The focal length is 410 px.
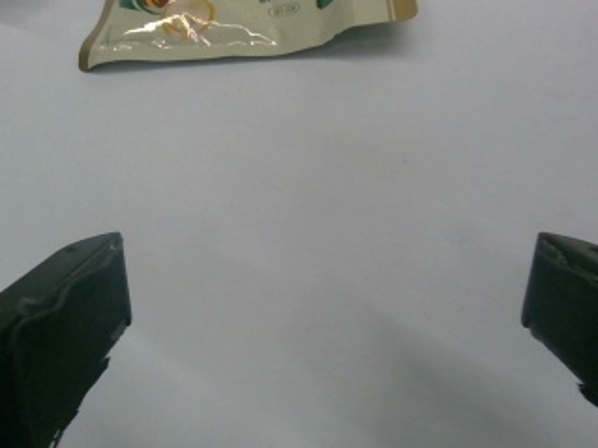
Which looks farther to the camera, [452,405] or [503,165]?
[503,165]

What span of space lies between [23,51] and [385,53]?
0.208m

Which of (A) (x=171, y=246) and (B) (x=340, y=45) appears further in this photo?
(B) (x=340, y=45)

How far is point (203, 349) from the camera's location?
0.141 m

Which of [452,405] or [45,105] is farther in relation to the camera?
[45,105]

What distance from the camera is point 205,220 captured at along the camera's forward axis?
0.544ft

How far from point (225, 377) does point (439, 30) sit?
7.63 inches

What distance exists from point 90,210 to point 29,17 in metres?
0.167

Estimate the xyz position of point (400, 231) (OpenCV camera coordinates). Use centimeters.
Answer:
(3.8, 0.3, 15.6)

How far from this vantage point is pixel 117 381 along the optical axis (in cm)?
13.7

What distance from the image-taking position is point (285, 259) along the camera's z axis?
154 millimetres

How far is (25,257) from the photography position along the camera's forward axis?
0.165 m

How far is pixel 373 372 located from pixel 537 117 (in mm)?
130

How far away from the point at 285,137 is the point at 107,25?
0.130 meters

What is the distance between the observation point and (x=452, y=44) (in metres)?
0.204

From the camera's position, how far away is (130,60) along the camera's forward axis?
0.218m

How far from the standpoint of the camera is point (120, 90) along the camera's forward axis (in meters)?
0.208

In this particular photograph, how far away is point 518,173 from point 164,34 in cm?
18.5

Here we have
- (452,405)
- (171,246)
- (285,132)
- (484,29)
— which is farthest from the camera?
(484,29)

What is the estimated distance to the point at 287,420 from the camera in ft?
0.418

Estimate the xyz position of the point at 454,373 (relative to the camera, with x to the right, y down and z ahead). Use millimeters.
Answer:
(49, 48, 130)

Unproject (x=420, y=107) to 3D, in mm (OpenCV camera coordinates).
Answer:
(55, -52, 185)

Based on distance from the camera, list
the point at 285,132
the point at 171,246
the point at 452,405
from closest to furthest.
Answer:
the point at 452,405 → the point at 171,246 → the point at 285,132
